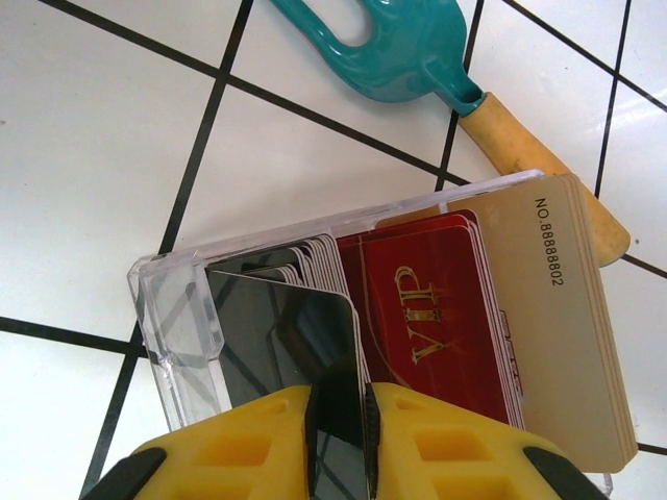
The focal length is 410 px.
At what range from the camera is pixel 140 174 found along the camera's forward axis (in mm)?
136

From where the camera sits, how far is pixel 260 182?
15.2cm

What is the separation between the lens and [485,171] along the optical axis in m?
0.192

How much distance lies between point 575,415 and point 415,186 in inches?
4.03

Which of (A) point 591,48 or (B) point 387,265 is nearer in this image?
(B) point 387,265

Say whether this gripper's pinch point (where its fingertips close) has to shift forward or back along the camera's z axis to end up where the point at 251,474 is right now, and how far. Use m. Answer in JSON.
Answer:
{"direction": "back", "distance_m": 0.037}

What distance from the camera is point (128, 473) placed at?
0.057 metres

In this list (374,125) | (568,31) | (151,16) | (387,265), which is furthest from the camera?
(568,31)

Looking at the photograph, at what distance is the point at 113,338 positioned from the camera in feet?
0.430

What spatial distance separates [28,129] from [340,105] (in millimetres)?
106

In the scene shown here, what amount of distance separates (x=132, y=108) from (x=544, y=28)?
20.5 cm

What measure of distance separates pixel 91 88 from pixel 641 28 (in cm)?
29.6

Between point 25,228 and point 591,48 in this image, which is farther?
point 591,48

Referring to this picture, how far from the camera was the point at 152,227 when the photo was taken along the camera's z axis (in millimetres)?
137

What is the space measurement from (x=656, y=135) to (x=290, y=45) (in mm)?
228

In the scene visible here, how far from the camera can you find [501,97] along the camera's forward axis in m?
0.199

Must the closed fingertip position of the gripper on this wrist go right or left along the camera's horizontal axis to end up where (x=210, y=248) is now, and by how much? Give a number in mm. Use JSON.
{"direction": "left", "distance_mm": 45}

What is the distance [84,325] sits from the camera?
128mm

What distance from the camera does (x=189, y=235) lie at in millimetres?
141

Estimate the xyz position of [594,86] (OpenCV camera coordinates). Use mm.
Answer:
(145, -93, 226)

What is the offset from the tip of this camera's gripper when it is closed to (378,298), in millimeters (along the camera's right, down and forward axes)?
(11, -22, 22)

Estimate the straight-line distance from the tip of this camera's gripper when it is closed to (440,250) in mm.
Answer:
45

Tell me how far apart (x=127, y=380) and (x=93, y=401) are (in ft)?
0.037

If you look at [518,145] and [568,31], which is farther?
[568,31]

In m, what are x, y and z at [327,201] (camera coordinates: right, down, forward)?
(-0.002, -0.021, 0.161)

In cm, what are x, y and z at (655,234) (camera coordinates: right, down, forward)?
(19.0, -1.2, 24.1)

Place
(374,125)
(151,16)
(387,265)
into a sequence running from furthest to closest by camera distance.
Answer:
(374,125) → (151,16) → (387,265)
